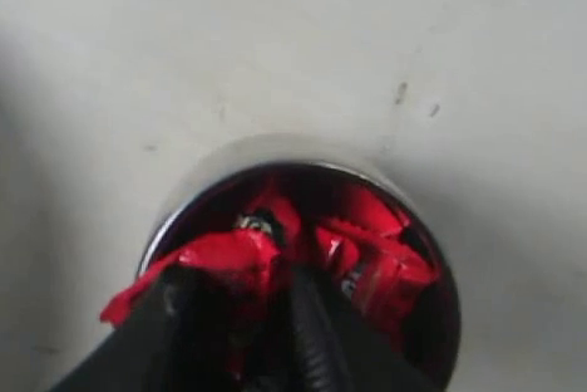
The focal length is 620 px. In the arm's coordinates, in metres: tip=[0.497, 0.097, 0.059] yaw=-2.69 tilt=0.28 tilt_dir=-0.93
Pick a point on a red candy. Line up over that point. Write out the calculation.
Red candy: pixel (232, 253)
Spot straight below the gripper: (245, 309)
Error right in the picture ≈ -0.002 m
Error up in the picture ≈ 0.011 m
Picture right, in the arm's axes = (cos(yaw), sin(yaw)) = (cos(-2.69), sin(-2.69)) = (-0.900, -0.436)
Picture up, in the arm's axes = (-sin(yaw), cos(yaw)) = (0.436, -0.900)
Move = error right × picture right + error up × picture up = -0.002 × (-0.900, -0.436) + 0.011 × (0.436, -0.900) = (0.007, -0.009) m
Target = tip + move = (0.497, 0.097) + (0.007, -0.009) = (0.504, 0.088) m
Distance to move = √(0.007² + (-0.009)²) = 0.011 m
Lined up before moving (within 0.02 m)? 0.011 < 0.02, so yes
